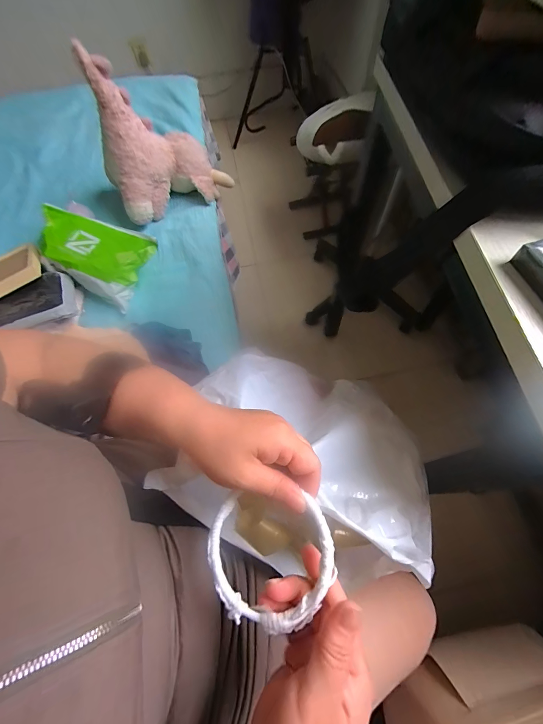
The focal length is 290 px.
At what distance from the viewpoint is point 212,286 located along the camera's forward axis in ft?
2.21

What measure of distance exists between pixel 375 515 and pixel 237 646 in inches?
7.27

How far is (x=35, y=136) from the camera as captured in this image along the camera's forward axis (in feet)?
2.84

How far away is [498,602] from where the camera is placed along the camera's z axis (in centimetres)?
66.2

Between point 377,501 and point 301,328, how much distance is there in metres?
0.91

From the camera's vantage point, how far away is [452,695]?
0.36 metres

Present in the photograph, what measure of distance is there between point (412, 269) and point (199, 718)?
1043 millimetres

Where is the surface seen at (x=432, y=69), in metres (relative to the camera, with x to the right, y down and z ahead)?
(0.173, -0.313, 0.309)

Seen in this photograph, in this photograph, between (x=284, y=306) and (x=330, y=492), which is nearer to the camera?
(x=330, y=492)

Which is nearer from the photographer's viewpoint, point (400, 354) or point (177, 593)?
point (177, 593)

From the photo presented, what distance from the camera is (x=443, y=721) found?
1.102ft

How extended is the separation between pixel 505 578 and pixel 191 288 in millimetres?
1000

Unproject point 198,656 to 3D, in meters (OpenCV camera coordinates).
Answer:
(-0.063, 0.254, 0.249)

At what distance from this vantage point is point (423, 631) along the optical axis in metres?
0.35

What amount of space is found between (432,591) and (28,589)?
3.082ft

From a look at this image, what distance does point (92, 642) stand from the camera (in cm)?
15.3

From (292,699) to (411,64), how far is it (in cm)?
59.2

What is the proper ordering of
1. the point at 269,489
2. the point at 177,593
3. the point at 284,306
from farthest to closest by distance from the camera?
the point at 284,306 → the point at 177,593 → the point at 269,489

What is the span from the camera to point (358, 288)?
38.43 inches

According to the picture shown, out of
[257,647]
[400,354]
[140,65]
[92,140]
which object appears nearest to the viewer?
[257,647]

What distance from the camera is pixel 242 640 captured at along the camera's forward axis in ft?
0.92

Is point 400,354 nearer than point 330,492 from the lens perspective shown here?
No

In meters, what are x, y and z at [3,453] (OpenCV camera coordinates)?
(-0.152, 0.052, 0.164)
